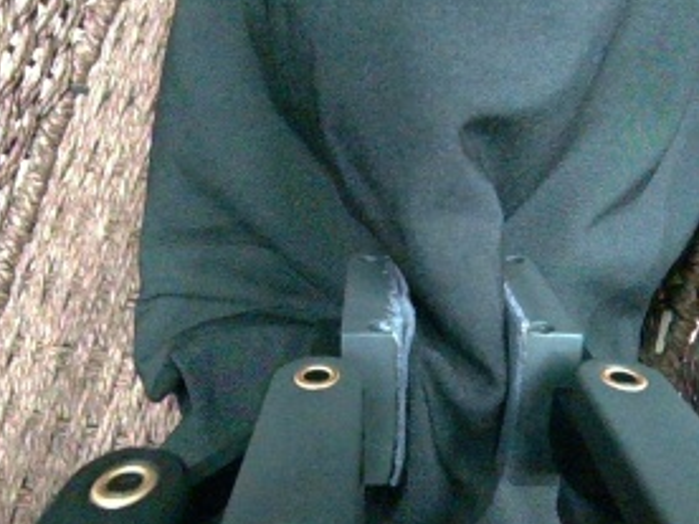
farther one between the cloth at (459, 203) and point (8, 380): point (8, 380)
line length the cloth at (459, 203) to point (8, 380) (millimeters): 205
straight-line distance point (672, 355) to point (122, 424) (millimeters): 200
point (664, 416) or point (74, 153) nearer camera: point (664, 416)
nearest pick (point (424, 89), point (122, 424)): point (424, 89)
farthest of point (472, 282) and point (672, 355): point (672, 355)
